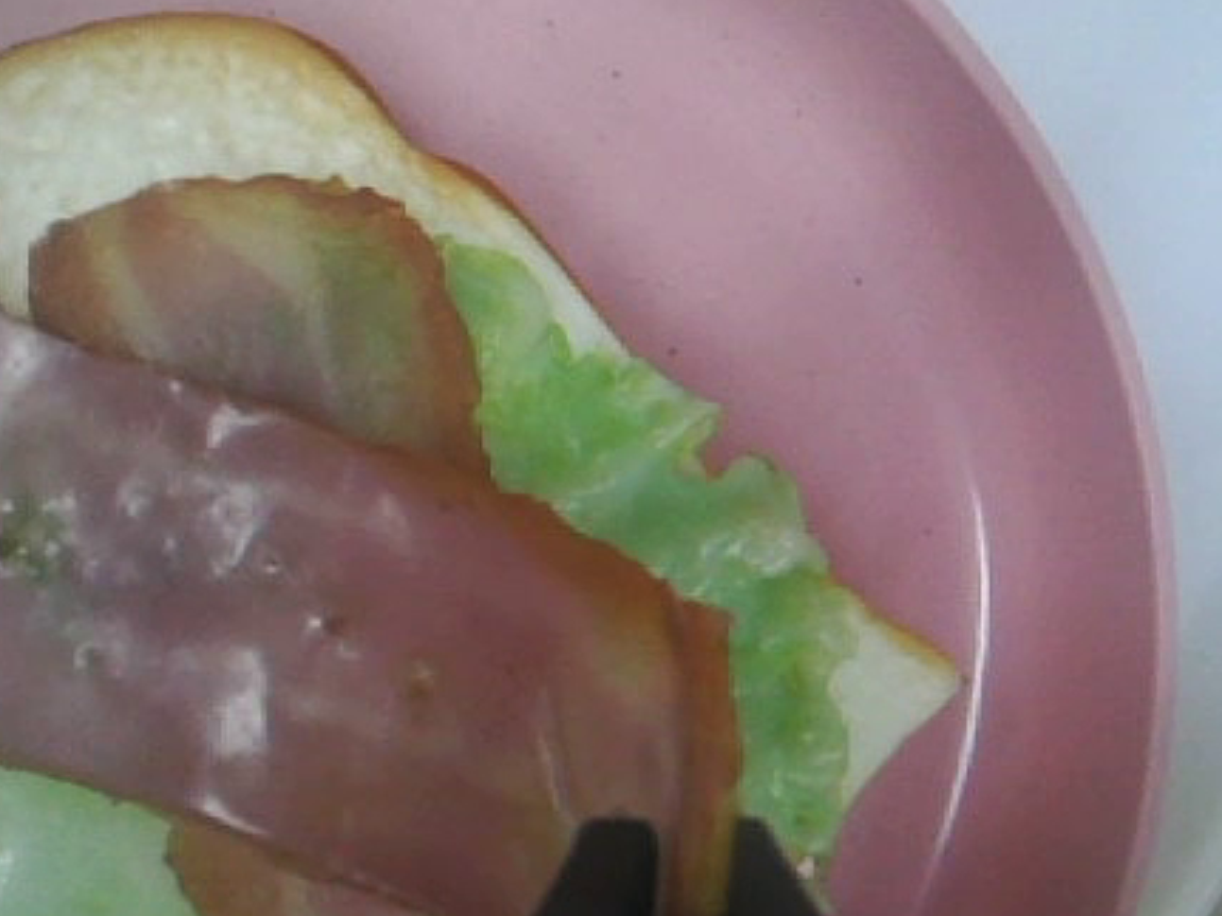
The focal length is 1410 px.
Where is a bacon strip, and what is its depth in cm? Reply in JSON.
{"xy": [94, 571], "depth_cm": 13.9}
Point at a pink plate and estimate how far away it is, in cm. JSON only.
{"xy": [800, 194], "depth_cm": 18.9}
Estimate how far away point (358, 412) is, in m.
0.150
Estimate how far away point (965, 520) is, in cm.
19.9
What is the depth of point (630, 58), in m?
0.182
